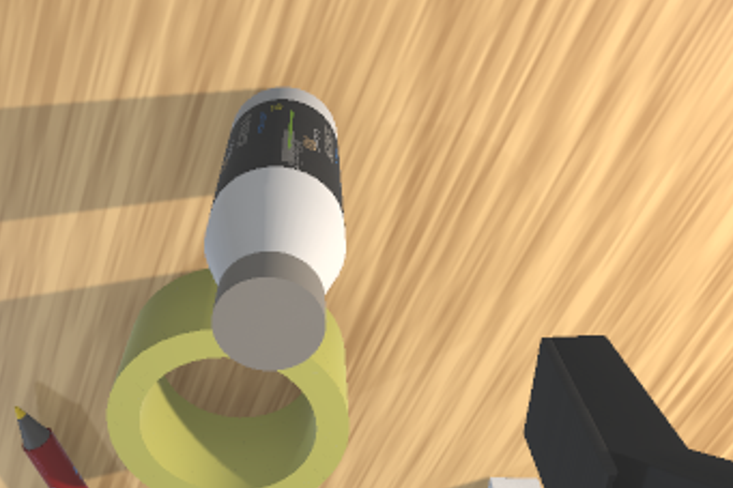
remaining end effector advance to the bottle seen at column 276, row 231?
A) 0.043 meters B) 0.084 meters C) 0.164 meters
B

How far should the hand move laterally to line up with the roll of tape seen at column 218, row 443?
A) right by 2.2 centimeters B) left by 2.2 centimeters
B

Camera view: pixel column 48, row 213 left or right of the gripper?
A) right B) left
B

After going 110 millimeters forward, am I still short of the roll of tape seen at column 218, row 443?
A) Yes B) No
A

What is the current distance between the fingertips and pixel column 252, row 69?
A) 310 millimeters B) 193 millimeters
B

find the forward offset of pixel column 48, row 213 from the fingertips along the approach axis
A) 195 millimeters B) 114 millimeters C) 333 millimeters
A

